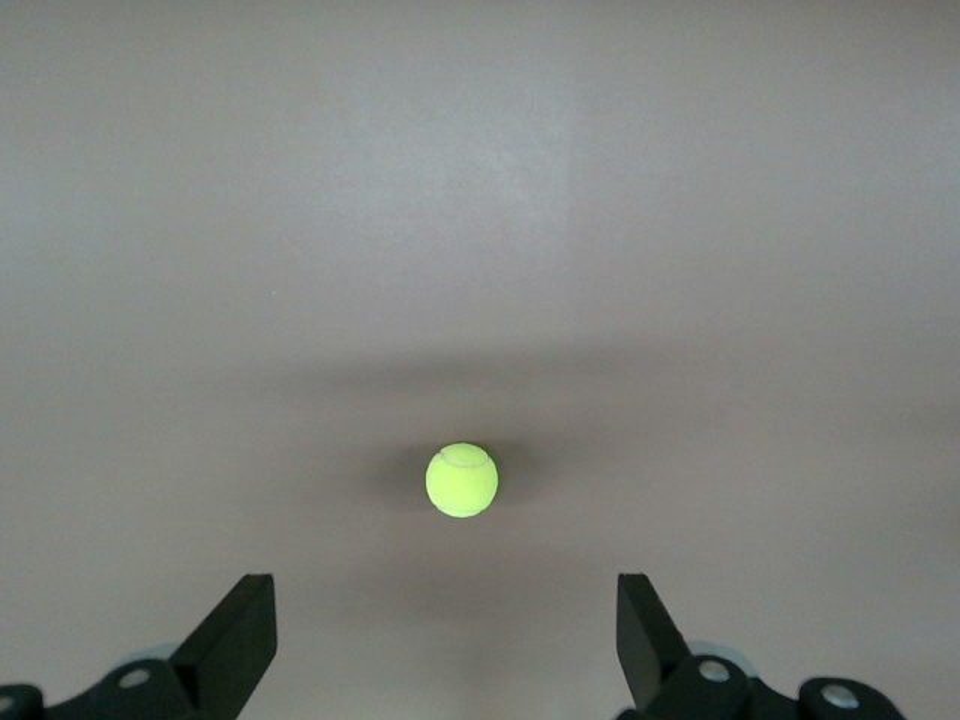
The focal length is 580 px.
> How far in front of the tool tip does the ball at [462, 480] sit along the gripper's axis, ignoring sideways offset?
312 mm
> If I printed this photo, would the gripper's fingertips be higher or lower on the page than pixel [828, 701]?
higher
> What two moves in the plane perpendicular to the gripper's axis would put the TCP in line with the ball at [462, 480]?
left 8 mm, down 60 mm
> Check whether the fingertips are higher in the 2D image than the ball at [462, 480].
no
